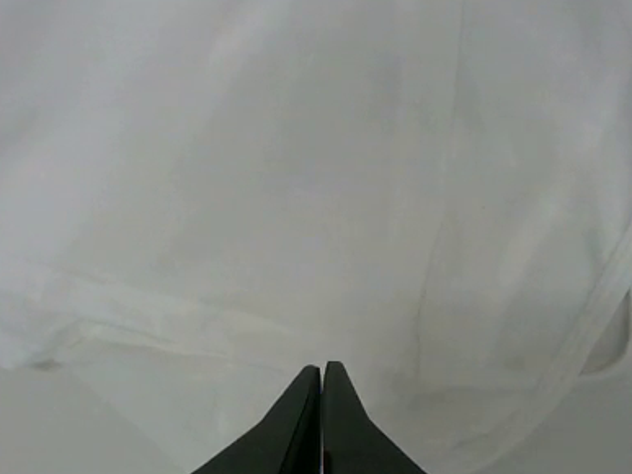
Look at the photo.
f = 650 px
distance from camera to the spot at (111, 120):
27.5 cm
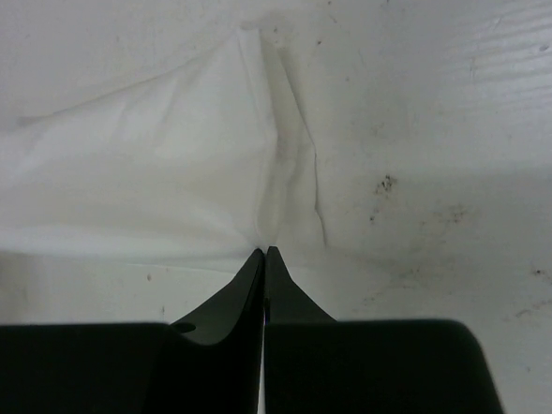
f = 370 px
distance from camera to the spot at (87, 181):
30.2 cm
